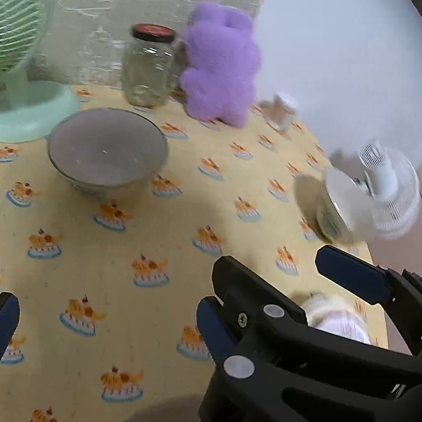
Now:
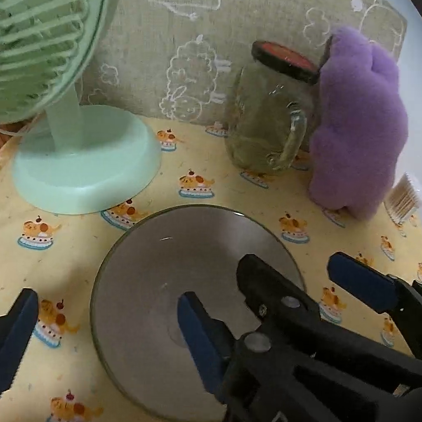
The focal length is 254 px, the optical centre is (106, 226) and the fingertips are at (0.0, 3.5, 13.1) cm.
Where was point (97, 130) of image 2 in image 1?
[38, 94]
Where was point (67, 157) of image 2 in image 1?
[20, 110]
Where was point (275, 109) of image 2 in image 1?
[148, 63]
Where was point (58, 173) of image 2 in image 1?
[15, 119]
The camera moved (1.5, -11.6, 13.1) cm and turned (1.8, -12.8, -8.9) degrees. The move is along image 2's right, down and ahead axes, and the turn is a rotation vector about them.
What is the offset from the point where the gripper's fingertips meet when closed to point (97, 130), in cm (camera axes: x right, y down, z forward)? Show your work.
Match in image 1: (38, 94)
Lens distortion: too large to triangulate
Depth by eye ≈ 27.6 cm
Right of the camera ≈ -1.0 cm
Down from the camera ≈ -11.0 cm
Offset = (right, down, depth) − fingertips = (-1.0, -11.0, 27.6) − (0.0, 3.5, 13.1) = (-1.0, -14.5, 14.5) cm
Between the fingers? no
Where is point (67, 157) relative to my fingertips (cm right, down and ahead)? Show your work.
Match in image 1: (20, 110)
Lens distortion: too large to triangulate
Depth by eye ≈ 25.7 cm
Right of the camera ≈ -4.0 cm
Down from the camera ≈ -7.3 cm
Offset = (right, down, depth) − fingertips = (-4.0, -7.3, 25.7) − (0.0, 3.5, 13.1) = (-4.0, -10.8, 12.6) cm
Between the fingers? no
